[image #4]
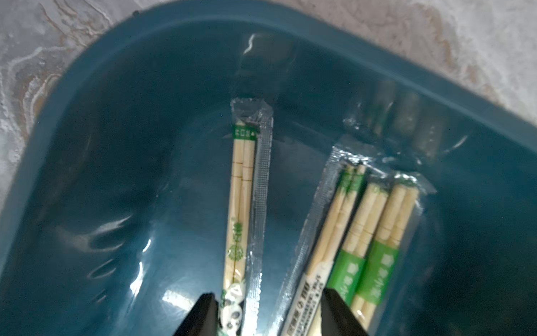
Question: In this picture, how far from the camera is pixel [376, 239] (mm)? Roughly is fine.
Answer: It's 121 mm away.

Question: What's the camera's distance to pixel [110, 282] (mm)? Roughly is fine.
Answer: I'd estimate 122 mm.

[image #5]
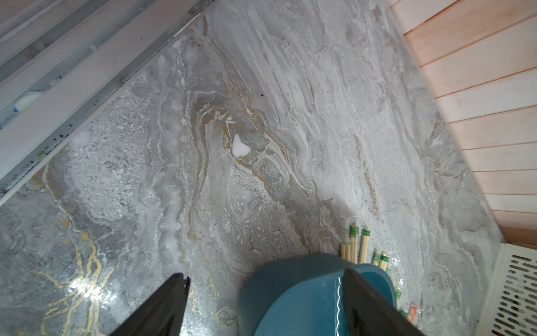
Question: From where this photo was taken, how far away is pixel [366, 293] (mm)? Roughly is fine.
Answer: Approximately 73 mm.

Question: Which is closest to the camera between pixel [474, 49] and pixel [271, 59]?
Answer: Pixel [271, 59] is nearer.

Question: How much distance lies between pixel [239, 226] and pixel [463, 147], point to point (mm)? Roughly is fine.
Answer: Around 505 mm.

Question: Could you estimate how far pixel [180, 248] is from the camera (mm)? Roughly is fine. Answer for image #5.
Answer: Its depth is about 168 mm.

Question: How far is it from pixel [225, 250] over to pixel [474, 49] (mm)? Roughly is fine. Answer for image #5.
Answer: It comes to 443 mm.

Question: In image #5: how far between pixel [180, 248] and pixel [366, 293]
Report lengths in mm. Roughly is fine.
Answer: I get 150 mm.

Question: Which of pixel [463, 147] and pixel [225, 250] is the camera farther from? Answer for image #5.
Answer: Pixel [463, 147] lies farther out.

